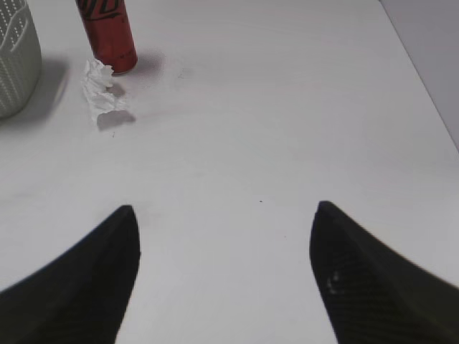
Compute the distance along the gripper's forward axis from the finger tips to the basket near (x=14, y=64). -> approximately 345 millimeters
Which side of the fingers is the basket near (x=14, y=64) on, and how far over? -> 251 millimeters to the left
